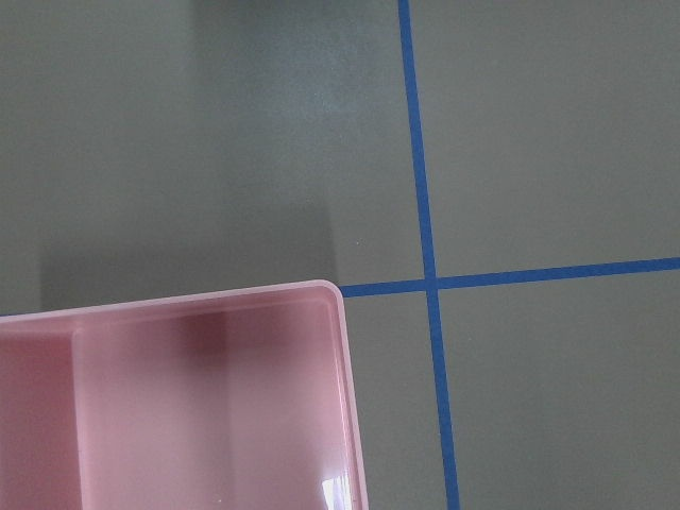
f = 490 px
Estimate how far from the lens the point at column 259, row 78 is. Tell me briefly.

It's about 44.7 centimeters away.

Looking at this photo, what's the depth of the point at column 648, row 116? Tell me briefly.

Approximately 44.1 centimeters.

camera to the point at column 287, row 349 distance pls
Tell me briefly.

41.9 centimeters from the camera.

